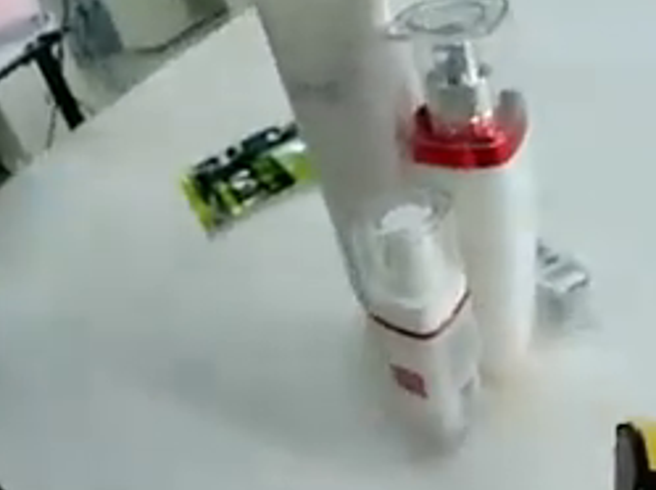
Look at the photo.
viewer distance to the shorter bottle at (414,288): 17.1 cm
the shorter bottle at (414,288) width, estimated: 3.5 cm
